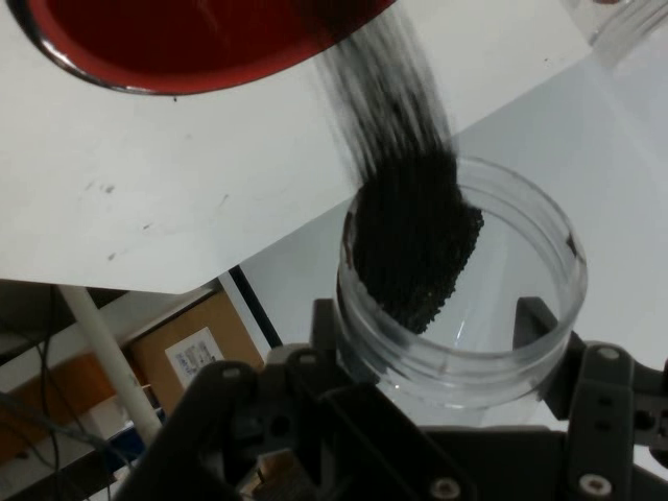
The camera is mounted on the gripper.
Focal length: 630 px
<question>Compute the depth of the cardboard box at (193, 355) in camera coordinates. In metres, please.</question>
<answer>Roughly 1.284 metres from the viewpoint.</answer>
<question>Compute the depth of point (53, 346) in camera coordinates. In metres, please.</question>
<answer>Roughly 1.148 metres from the viewpoint.</answer>
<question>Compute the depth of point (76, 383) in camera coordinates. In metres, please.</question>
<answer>Roughly 1.142 metres from the viewpoint.</answer>
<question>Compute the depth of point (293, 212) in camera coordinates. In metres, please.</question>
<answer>Roughly 0.693 metres from the viewpoint.</answer>
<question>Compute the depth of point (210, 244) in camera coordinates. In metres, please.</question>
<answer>Roughly 0.630 metres from the viewpoint.</answer>
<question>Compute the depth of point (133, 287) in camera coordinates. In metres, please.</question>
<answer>Roughly 0.629 metres from the viewpoint.</answer>
